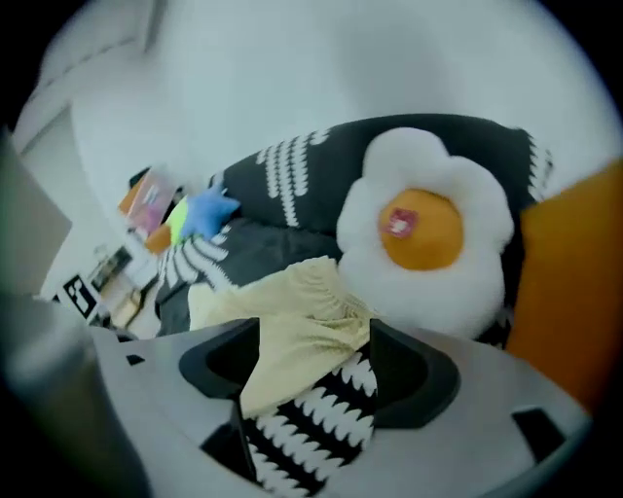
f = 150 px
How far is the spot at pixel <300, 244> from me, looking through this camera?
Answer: 0.400 m.
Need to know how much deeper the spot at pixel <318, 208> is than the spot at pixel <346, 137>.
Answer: 0.115 m.
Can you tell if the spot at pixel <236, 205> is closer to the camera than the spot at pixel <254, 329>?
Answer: No.
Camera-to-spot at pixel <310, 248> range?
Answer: 0.370 m.
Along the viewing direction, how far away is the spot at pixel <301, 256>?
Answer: 0.356 m.
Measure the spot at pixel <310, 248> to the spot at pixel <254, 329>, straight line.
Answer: 0.295 m.
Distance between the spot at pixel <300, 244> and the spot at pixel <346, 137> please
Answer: 0.283 m.
